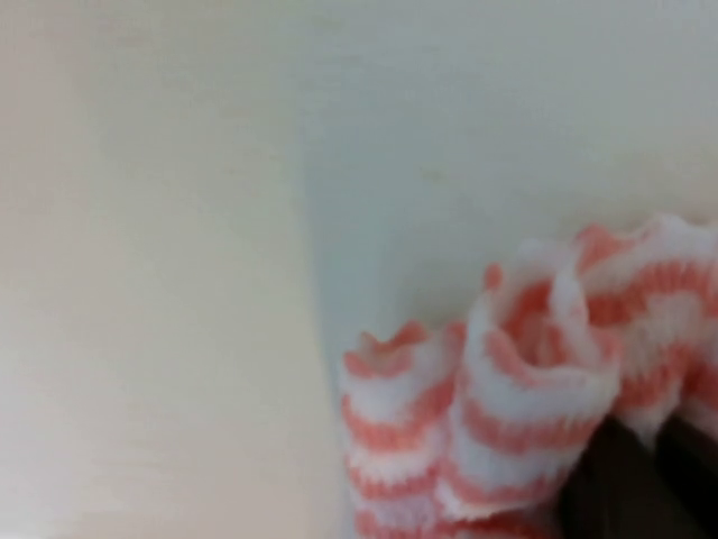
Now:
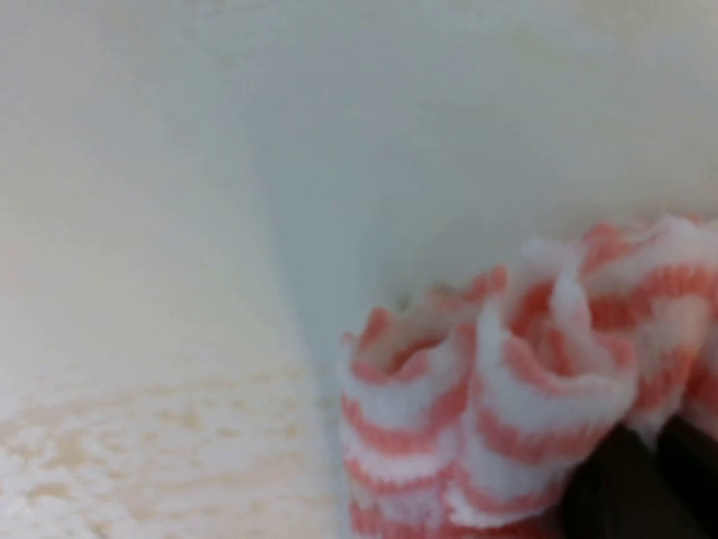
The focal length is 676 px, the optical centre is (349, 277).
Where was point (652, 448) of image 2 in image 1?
on the gripper
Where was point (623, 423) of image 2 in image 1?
on the gripper
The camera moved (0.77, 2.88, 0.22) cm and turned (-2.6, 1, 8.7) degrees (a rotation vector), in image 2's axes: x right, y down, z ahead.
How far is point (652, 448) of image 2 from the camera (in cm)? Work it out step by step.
Match in image 1: it moves with the camera, so can't triangulate
Depth by eye ≈ 10.4 cm
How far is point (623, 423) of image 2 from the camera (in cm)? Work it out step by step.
Match in image 1: it moves with the camera, so can't triangulate
Depth by eye ≈ 10.7 cm
